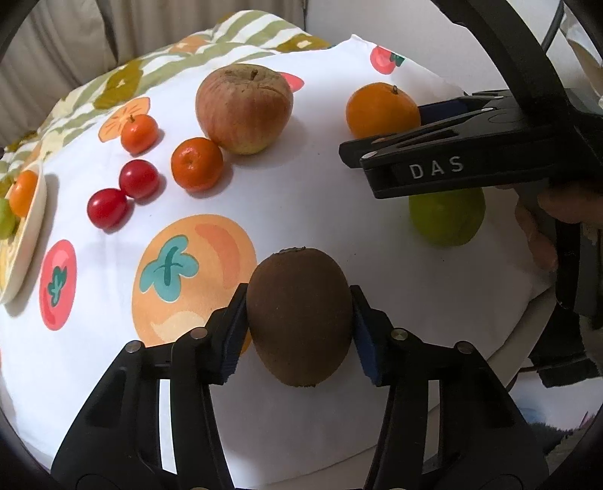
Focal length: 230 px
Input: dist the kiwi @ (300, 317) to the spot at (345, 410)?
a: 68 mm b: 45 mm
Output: a: 68 mm
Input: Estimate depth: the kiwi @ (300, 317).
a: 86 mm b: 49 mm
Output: a: 86 mm
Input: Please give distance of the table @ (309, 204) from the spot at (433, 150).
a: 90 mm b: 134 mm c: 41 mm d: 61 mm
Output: a: 90 mm
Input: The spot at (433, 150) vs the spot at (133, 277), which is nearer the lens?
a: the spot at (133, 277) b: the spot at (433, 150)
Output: b: the spot at (433, 150)
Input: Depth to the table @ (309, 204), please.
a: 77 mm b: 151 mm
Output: b: 151 mm
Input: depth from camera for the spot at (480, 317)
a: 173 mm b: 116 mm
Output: b: 116 mm
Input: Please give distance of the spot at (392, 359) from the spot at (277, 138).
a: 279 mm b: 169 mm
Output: b: 169 mm
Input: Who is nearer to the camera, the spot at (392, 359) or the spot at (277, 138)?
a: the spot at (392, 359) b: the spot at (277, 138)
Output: a: the spot at (392, 359)
